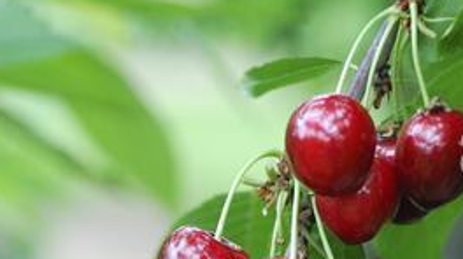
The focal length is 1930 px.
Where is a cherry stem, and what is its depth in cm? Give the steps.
Pixel: (237, 188)
Edge pixels: (214, 235), (272, 149)
Span in the image = sqrt((272 - 214)^2 + (235 - 149)^2) = 104 px
Actual span ≈ 2.6 cm
Distance = focal length * actual span / span in the image = 1930 * 2.6 / 104 = 48.2 cm
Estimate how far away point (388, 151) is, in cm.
48.5
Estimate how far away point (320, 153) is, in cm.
46.0
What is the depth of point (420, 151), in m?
0.470
